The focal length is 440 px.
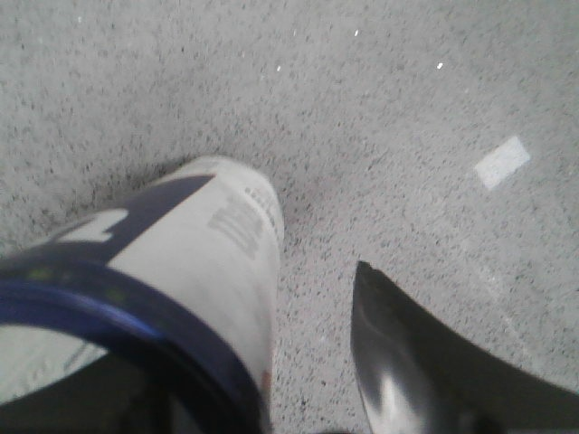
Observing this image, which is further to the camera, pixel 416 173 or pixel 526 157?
pixel 526 157

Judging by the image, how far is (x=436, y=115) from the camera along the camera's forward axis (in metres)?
0.36

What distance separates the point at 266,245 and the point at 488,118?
0.29m

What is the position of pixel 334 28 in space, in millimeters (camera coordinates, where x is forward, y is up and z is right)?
(349, 132, 34)

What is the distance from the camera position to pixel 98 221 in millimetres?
113

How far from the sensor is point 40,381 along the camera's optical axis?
4.19 inches

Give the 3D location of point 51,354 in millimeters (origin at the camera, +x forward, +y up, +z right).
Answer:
(104, -37, -56)

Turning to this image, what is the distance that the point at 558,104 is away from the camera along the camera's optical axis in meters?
0.40

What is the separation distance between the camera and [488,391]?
0.07 metres

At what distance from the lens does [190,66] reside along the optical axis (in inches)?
12.16

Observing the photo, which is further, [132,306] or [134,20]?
[134,20]

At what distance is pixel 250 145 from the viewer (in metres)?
0.31

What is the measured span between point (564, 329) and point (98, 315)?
39.1 centimetres

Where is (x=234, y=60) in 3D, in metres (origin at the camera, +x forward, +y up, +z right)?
(0.319, 0.098, -0.040)

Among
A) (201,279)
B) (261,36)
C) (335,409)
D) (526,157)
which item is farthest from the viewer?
(526,157)

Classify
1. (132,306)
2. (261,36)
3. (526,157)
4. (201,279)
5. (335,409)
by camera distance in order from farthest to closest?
(526,157), (261,36), (335,409), (201,279), (132,306)

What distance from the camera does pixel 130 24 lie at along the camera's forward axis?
302 mm

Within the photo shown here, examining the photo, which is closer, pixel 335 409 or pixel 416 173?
pixel 335 409

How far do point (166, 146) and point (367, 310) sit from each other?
0.737 feet

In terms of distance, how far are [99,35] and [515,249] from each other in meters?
0.35

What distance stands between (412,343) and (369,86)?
294mm

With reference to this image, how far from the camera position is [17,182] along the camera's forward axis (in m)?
0.26

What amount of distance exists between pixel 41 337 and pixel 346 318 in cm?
23.3
